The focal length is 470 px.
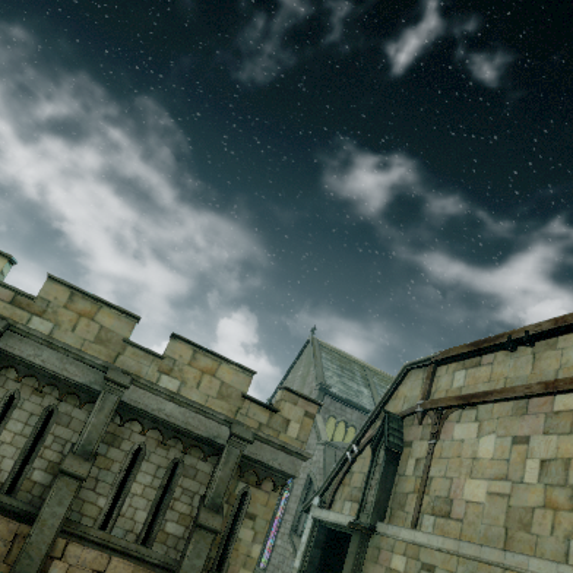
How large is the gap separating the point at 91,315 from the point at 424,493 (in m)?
10.9

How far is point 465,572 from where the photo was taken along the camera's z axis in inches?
427

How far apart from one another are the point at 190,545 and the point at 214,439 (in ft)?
8.59

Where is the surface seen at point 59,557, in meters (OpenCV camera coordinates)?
(-5.17, 6.21, 9.59)

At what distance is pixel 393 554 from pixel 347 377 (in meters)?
28.9

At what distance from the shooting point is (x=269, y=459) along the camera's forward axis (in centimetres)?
1228

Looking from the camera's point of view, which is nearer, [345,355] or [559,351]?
[559,351]

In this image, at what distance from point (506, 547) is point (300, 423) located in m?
5.63

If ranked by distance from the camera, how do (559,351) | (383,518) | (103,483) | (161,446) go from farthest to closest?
(383,518) → (559,351) → (161,446) → (103,483)

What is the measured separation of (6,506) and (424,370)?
44.9 ft

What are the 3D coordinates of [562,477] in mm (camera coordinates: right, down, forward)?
(6014, 4282, 10505)

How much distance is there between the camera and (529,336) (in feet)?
43.7

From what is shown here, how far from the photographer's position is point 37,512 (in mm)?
9725

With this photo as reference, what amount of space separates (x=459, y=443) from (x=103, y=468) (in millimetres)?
9977

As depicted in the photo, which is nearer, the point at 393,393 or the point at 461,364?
the point at 461,364

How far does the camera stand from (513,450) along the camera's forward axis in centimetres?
1196

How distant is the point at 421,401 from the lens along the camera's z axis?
1597cm

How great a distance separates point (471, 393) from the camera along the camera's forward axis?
14.1 meters

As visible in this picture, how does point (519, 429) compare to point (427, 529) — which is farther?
point (427, 529)

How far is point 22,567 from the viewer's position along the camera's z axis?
9.00 metres

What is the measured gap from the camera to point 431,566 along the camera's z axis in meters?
11.8

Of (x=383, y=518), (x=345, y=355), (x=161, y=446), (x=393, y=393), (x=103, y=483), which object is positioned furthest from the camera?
(x=345, y=355)

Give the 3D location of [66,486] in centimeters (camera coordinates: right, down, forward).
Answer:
(-506, 462, 988)
